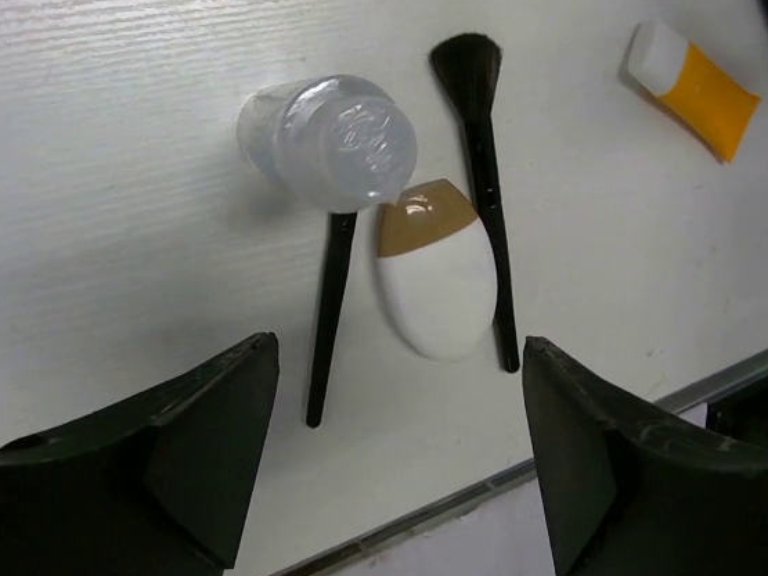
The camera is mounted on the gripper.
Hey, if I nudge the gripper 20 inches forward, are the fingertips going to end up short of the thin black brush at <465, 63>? No
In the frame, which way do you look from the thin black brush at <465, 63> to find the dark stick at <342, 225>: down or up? Down
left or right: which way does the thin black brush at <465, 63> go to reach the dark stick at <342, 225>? Left
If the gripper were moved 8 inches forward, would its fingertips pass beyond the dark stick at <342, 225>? Yes
